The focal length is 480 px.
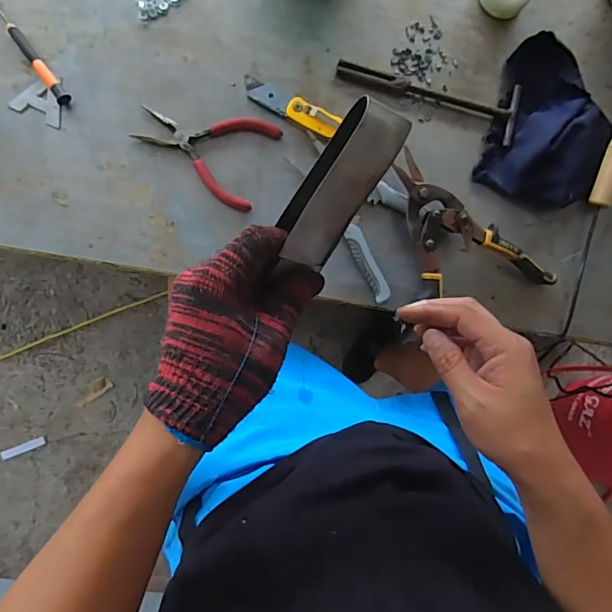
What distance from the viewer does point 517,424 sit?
0.32m

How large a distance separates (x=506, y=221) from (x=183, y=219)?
1.235ft

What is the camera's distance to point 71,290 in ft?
3.96

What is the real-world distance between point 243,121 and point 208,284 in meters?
0.31

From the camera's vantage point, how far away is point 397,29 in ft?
1.85

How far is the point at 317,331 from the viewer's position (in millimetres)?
1295

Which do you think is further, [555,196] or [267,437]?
[555,196]

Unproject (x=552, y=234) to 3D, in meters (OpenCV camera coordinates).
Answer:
(0.307, -0.089, 0.587)

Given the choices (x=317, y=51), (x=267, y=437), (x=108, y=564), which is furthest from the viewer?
(x=317, y=51)

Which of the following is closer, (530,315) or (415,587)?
(415,587)

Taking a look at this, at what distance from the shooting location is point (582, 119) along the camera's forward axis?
562 millimetres

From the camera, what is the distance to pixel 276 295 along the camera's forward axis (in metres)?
0.30

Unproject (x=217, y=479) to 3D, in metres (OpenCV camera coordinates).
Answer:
(-0.084, 0.164, 0.452)

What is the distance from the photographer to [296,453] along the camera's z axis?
0.46 metres

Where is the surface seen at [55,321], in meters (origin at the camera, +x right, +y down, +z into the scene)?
(-0.629, 0.040, 1.198)

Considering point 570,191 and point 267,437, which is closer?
point 267,437

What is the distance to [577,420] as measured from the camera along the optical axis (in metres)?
1.25

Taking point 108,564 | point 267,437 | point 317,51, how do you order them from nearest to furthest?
point 108,564
point 267,437
point 317,51

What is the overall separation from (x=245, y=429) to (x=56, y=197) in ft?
1.03

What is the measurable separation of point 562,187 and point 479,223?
0.11 meters

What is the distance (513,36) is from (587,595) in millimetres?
598

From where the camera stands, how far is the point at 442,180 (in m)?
0.56

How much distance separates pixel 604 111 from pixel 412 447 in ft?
1.57
